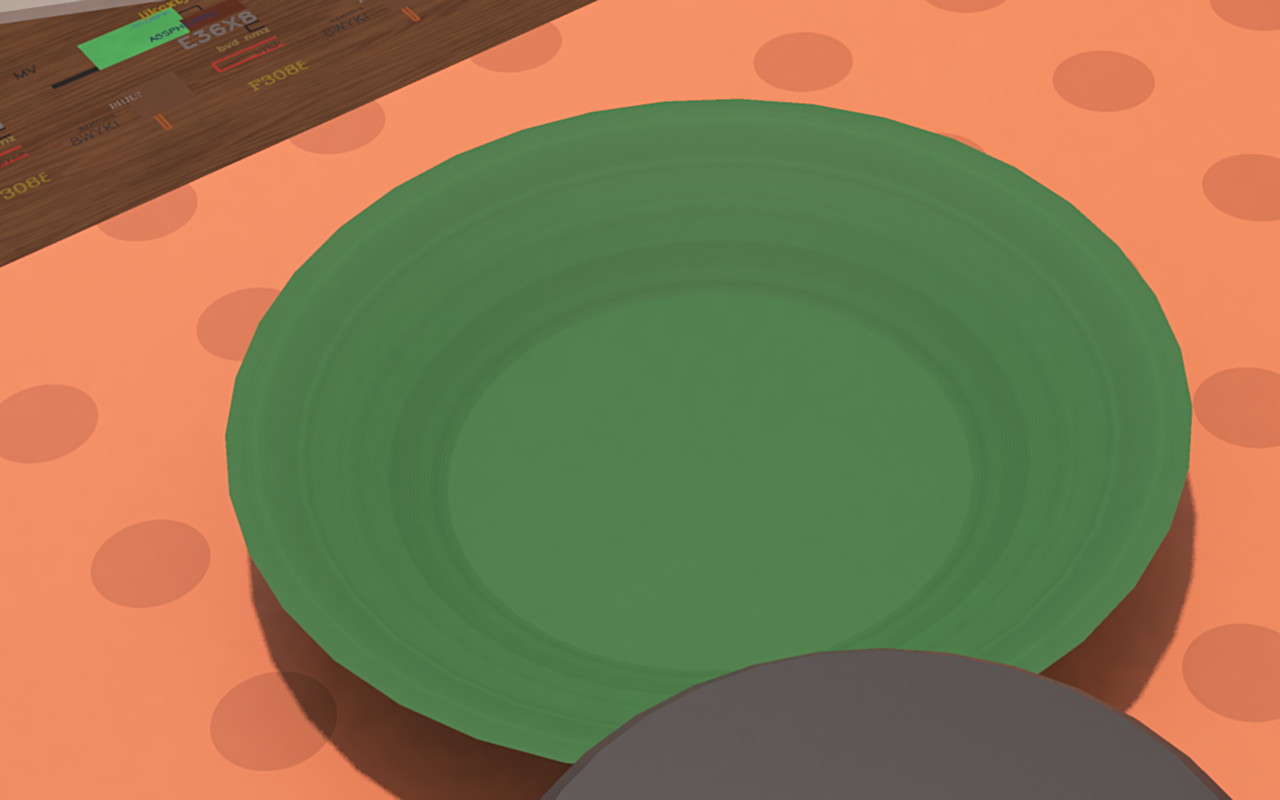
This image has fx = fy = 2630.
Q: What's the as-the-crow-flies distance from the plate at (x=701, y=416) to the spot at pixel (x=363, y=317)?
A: 5.9 centimeters
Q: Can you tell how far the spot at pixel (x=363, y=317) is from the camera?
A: 44.0 centimeters
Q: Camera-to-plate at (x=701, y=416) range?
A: 43.6 centimeters
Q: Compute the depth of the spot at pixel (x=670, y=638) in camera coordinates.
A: 40.1 centimeters
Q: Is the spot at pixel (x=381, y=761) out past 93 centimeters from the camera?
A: No
